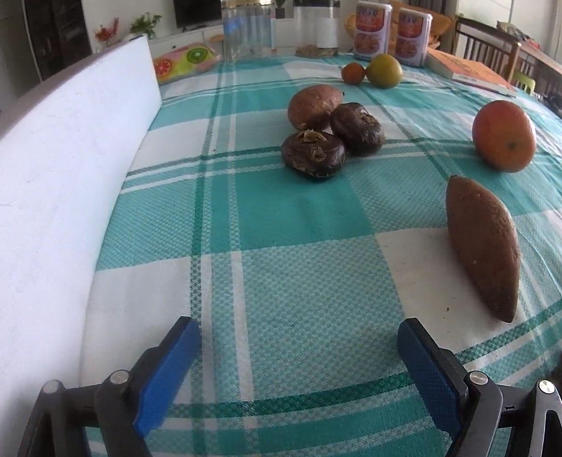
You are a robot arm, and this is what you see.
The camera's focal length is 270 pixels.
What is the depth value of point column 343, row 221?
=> 0.153 meters.
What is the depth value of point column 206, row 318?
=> 0.119 meters.
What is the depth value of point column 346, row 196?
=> 0.166 meters.
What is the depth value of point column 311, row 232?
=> 0.149 meters.
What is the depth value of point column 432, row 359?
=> 0.074 meters.
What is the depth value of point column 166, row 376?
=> 0.077 meters.
